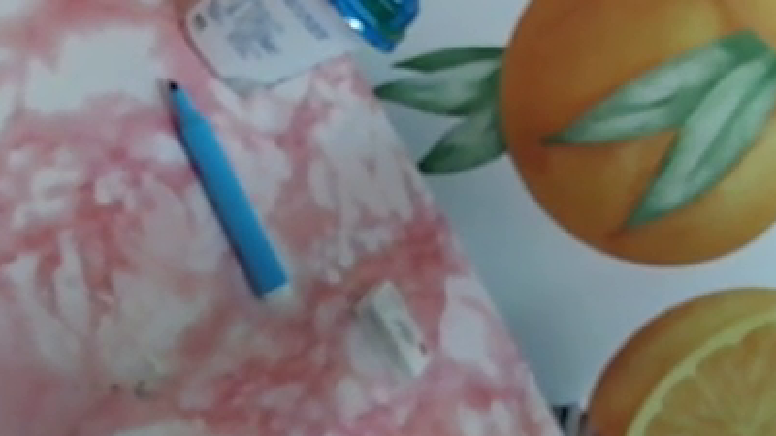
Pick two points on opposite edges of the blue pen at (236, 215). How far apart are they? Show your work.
True size ≈ 11.9 cm
Endpoints: (171, 82), (276, 294)
Size in pixels = √((276 − 171)² + (294 − 82)²) = 237 px
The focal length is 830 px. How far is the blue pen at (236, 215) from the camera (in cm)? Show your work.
Distance from the camera = focal length × true size / size in pixels = 830 × 11.9 / 237 = 41.7 cm
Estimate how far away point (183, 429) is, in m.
0.338
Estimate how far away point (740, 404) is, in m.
0.671
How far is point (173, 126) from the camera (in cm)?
40.2
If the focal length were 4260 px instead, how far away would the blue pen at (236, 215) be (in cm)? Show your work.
Distance from the camera = focal length × true size / size in pixels = 4260 × 11.9 / 237 = 213.9 cm
